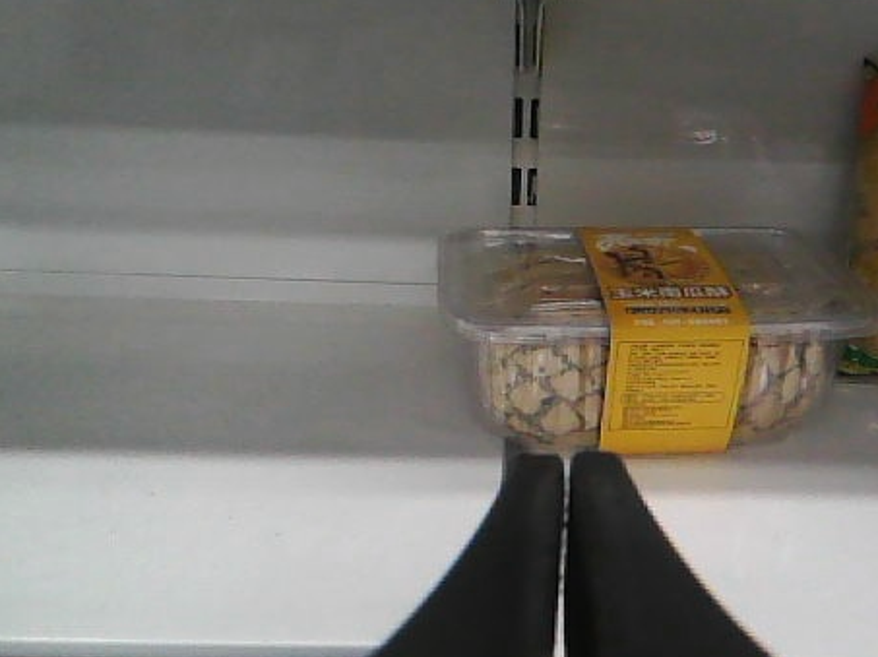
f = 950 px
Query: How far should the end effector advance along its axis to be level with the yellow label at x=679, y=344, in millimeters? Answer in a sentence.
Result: The remaining forward travel before the fingers are even with the yellow label at x=679, y=344 is 337 millimeters.
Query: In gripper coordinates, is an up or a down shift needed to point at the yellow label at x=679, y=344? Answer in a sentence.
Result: To aim directly at the yellow label at x=679, y=344, the end effector must shift, in its own frame, down.
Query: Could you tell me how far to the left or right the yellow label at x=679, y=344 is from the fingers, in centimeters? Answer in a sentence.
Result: Measured sideways from the fingers, the position of the yellow label at x=679, y=344 is 6.0 centimeters to the right.
